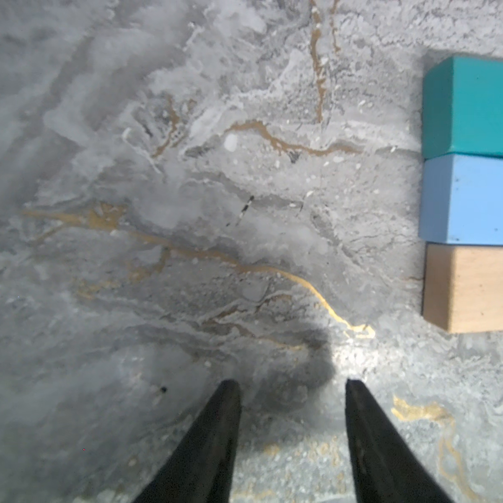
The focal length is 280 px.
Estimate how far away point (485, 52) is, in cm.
11.0
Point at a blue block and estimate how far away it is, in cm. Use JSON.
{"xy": [491, 201], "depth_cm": 9.8}
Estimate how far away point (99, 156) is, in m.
0.083
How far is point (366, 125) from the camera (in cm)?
10.1
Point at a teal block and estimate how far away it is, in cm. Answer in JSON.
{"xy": [502, 109], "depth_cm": 9.6}
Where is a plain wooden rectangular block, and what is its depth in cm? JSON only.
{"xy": [491, 287], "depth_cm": 10.1}
